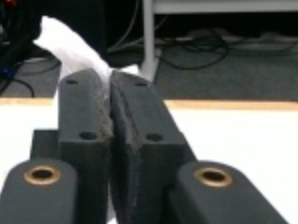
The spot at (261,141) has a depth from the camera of 398 mm.
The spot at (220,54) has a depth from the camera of 1963 mm.
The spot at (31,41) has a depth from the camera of 1962 mm.
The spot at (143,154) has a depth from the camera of 79 mm.
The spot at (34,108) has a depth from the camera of 443 mm.
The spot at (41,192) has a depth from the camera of 66 mm.
